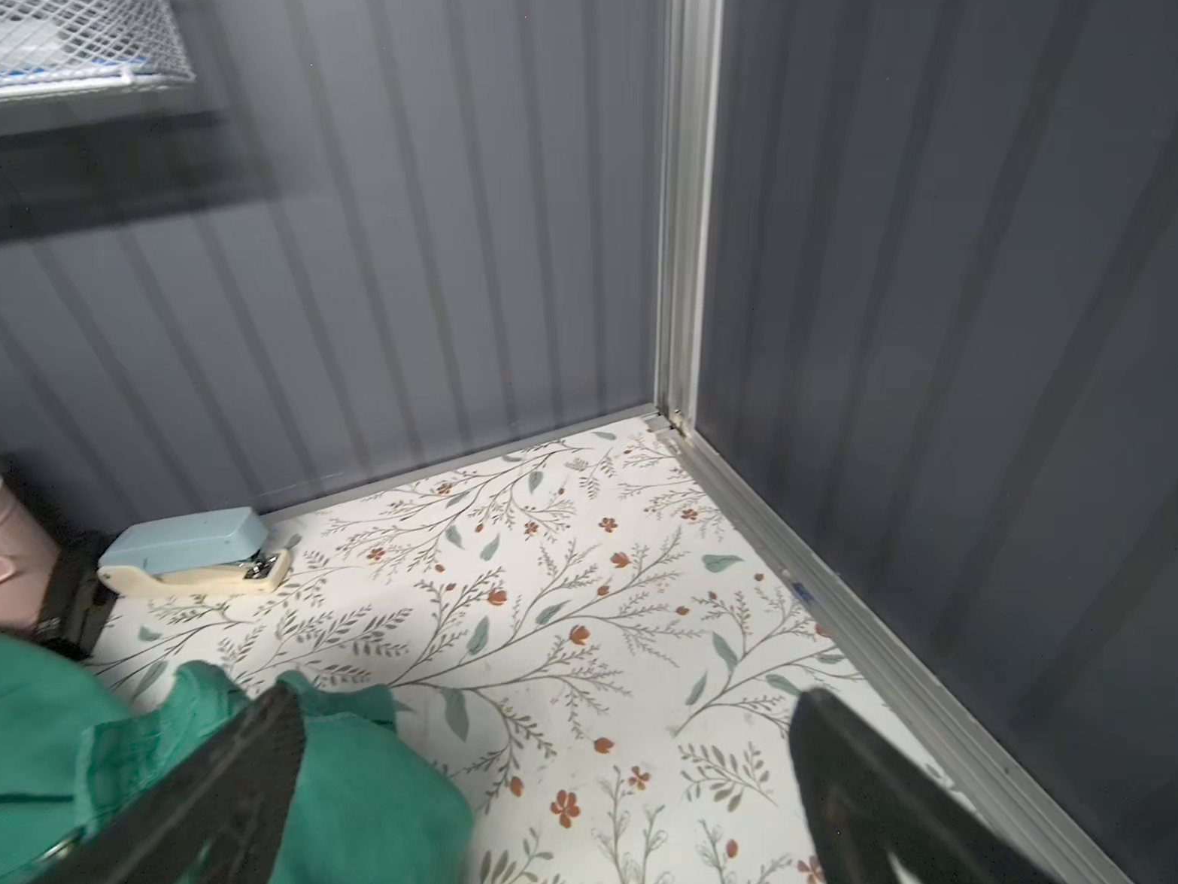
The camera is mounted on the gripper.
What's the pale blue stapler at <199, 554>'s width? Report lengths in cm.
~6.8 centimeters
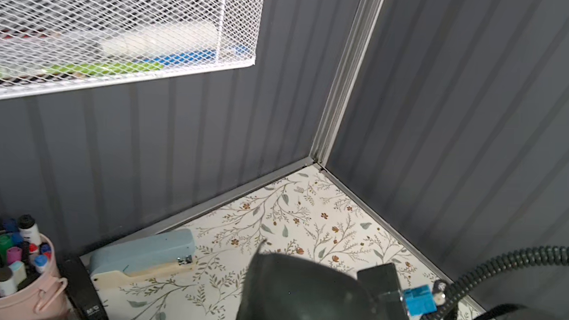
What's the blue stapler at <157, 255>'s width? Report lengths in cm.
~6.6 centimeters
